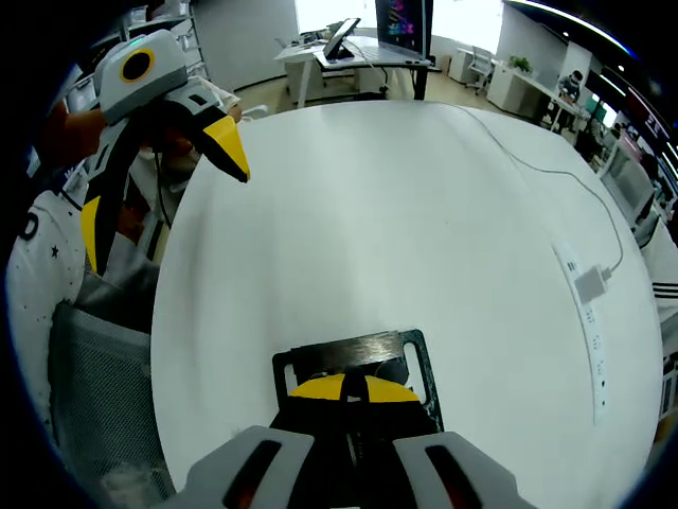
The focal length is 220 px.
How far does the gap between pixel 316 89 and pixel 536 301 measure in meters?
2.933

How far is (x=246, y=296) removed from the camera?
21.9cm

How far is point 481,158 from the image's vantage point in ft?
1.039

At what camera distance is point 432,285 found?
21.7cm

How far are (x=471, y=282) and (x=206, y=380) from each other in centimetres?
29.9

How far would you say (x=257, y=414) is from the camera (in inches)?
6.49

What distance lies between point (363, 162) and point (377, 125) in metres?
0.131

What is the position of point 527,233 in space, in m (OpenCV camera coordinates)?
(0.254, -0.050, 0.243)

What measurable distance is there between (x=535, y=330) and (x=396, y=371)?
196mm

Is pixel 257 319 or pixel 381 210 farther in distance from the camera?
pixel 381 210

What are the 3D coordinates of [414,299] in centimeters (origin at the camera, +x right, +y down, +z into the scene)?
(6.5, 3.0, 21.1)

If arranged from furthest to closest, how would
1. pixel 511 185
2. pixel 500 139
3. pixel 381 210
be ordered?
1. pixel 500 139
2. pixel 511 185
3. pixel 381 210

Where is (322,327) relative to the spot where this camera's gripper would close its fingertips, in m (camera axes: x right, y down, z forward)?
(-0.028, -0.008, 0.077)

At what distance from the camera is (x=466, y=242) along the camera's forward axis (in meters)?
0.238

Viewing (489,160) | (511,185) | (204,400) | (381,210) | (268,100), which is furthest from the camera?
(268,100)

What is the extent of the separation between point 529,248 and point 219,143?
348 millimetres

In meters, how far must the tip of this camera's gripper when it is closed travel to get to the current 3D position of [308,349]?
0.043

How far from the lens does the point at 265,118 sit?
0.412m

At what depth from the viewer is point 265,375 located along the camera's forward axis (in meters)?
0.182

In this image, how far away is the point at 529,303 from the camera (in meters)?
0.200

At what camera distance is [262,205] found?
27.6cm

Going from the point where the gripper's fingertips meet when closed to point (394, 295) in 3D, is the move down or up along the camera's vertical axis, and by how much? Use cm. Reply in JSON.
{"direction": "up", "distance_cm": 3.6}

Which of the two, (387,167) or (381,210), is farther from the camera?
(387,167)

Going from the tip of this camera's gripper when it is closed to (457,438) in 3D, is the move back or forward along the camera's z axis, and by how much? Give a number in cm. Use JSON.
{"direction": "back", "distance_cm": 7.7}

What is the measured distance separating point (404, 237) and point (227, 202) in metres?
0.251

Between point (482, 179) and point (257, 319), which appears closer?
point (257, 319)

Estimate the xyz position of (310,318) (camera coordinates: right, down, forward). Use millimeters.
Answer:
(-35, 47, 207)
